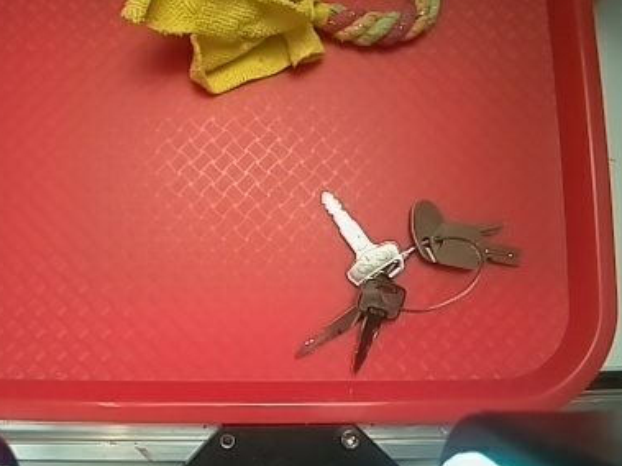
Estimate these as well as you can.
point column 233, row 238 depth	28 centimeters.
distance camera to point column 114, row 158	28 centimeters.
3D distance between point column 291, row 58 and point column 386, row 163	7 centimeters.
